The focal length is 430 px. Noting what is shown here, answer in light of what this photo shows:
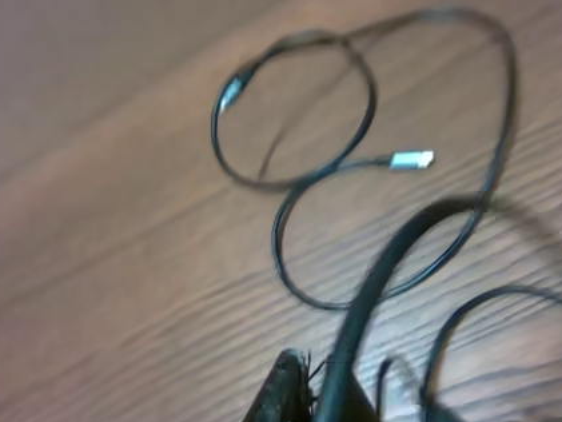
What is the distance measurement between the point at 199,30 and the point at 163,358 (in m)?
0.32

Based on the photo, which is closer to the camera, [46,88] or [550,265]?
[550,265]

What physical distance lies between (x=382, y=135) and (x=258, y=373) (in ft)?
0.68

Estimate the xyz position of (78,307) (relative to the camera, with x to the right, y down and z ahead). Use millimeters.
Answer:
(-188, 90, 420)

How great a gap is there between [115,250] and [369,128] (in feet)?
0.86

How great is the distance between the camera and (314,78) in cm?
39.1

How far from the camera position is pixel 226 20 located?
45.1 cm

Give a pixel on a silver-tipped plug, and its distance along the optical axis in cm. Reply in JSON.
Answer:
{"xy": [411, 160], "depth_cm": 32.0}

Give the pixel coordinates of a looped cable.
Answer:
(319, 174)

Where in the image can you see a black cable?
[365,291]

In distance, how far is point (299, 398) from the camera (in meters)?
0.07

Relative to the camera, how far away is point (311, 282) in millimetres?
326

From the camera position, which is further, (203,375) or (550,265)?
(203,375)

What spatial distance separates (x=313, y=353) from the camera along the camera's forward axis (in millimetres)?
307

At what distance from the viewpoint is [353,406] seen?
6.7 cm

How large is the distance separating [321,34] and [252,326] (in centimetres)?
27.1

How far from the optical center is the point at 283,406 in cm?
6.8

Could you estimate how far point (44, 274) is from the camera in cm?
45.5

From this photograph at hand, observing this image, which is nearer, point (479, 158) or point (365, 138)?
point (479, 158)

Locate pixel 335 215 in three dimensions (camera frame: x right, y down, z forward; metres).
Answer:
(0.043, 0.004, 0.336)
